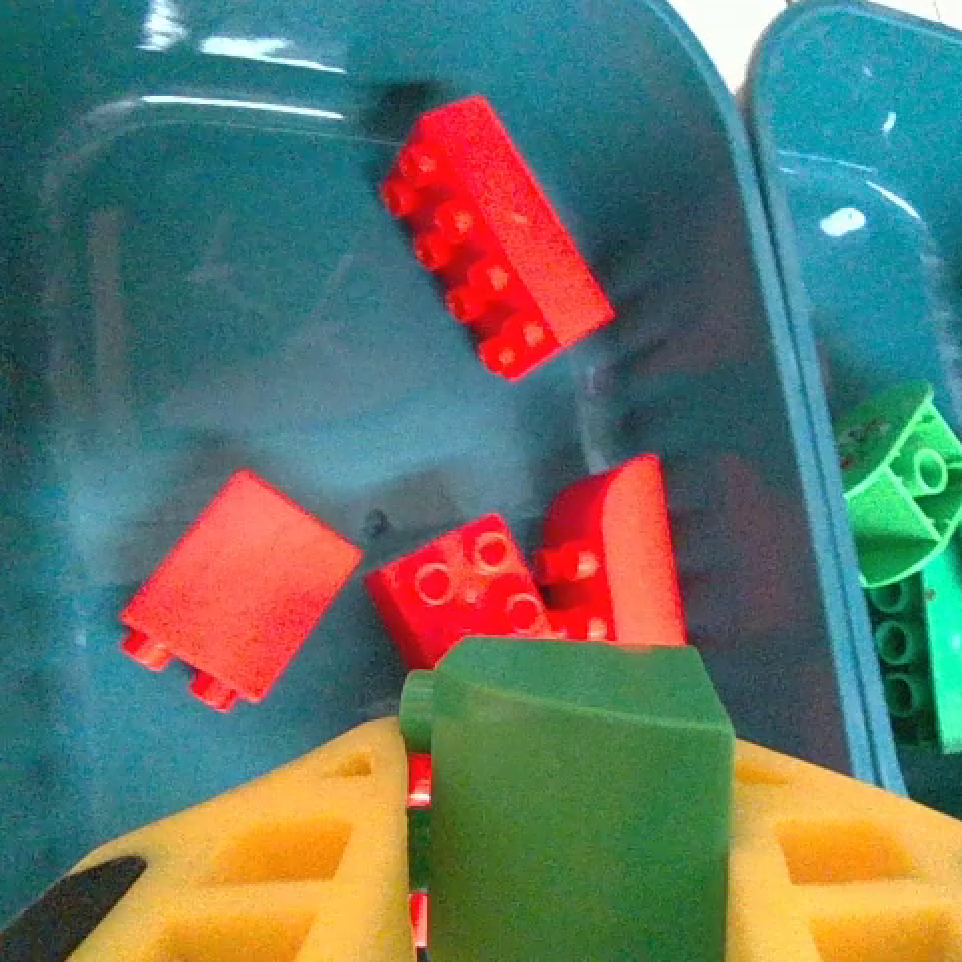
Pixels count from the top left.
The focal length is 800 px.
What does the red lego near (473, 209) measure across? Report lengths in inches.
1.4 inches
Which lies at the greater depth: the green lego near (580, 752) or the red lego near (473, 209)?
The red lego
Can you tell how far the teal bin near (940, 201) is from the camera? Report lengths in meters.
0.300 meters
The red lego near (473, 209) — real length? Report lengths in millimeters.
63 millimeters
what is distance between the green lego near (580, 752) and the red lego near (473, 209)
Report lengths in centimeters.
15.3 centimeters
